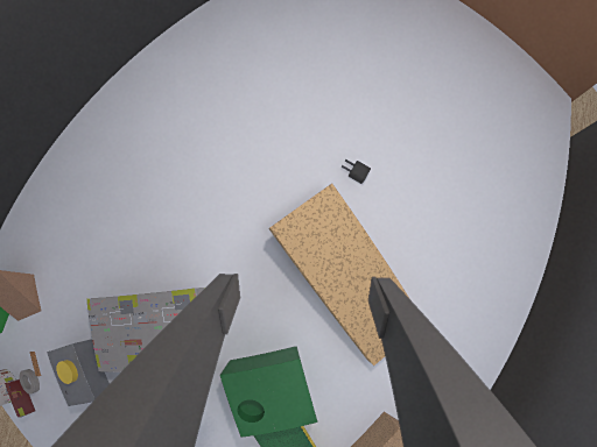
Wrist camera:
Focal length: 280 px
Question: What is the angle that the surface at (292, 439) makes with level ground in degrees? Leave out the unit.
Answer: 0

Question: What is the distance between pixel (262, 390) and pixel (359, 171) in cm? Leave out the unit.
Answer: 34.5

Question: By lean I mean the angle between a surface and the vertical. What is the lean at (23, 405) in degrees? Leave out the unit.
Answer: 1

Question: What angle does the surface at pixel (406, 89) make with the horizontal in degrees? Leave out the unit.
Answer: 0

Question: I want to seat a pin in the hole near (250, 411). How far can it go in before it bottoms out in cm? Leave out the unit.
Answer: 2.2

